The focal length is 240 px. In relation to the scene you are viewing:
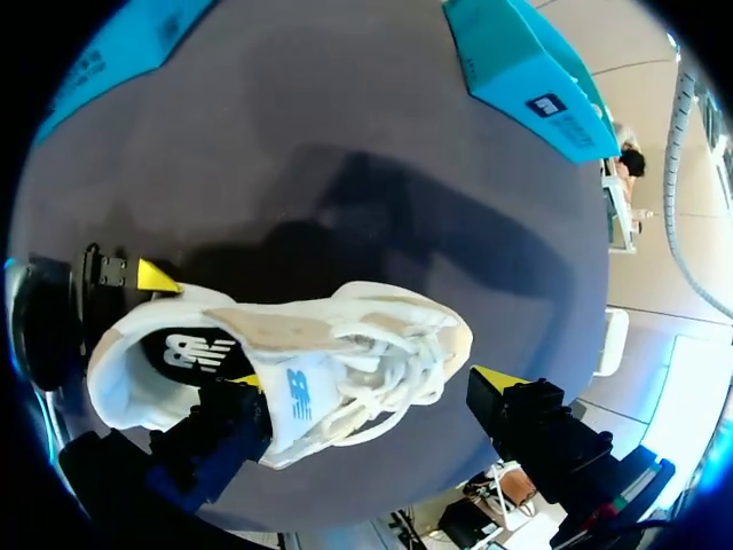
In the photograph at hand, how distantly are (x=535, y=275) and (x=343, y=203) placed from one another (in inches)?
11.81

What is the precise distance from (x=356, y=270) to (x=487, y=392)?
0.500ft

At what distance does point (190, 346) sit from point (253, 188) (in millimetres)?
132

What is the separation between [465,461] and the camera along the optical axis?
30.5 centimetres

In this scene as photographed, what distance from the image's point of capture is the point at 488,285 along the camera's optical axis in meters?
0.275

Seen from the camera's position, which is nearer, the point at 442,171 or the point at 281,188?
the point at 281,188

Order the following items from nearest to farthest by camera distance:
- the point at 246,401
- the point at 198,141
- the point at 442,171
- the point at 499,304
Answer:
the point at 246,401 < the point at 198,141 < the point at 442,171 < the point at 499,304

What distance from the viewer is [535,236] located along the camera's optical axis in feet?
1.023

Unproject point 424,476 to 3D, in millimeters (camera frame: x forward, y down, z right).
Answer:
(272, 291, 63)

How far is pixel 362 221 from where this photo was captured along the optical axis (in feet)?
0.683

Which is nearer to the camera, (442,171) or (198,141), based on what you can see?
(198,141)

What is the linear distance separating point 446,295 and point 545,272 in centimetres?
21.8

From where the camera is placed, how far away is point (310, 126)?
7.08 inches

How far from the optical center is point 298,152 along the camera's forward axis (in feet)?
0.588

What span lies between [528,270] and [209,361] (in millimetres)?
386

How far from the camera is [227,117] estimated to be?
5.78 inches

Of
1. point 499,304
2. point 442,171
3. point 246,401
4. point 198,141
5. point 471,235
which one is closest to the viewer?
point 246,401

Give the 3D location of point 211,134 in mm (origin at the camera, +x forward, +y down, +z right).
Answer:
(144, -131, -152)

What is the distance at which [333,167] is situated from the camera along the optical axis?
0.634ft

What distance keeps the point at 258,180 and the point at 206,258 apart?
77 millimetres

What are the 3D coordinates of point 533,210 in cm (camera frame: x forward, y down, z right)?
(30.7, -11.0, 23.2)

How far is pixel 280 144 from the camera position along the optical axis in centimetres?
17.2
